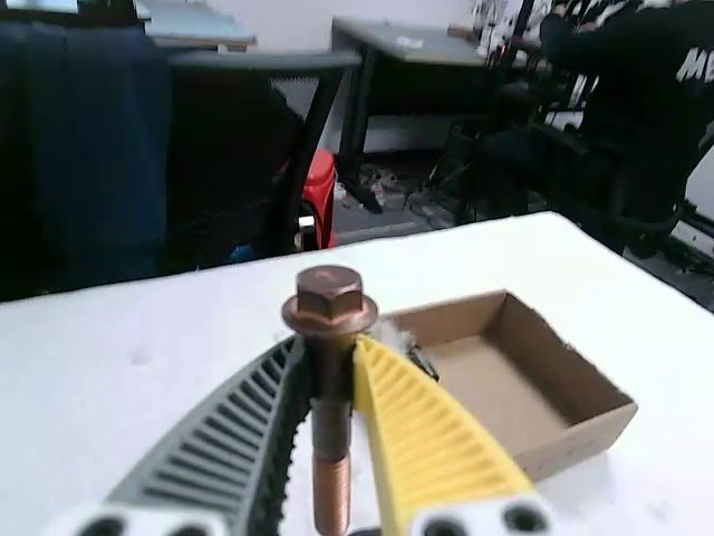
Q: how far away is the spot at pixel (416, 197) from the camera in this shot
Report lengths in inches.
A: Approx. 99.9 inches.
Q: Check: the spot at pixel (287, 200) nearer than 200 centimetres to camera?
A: Yes.
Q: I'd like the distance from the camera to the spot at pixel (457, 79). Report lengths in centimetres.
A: Approx. 260.0 centimetres.
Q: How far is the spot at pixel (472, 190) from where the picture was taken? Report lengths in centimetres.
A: Approx. 227.9 centimetres.
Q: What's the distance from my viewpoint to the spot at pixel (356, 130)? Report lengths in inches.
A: Approx. 98.1 inches.
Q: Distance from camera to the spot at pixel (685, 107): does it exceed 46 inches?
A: Yes.
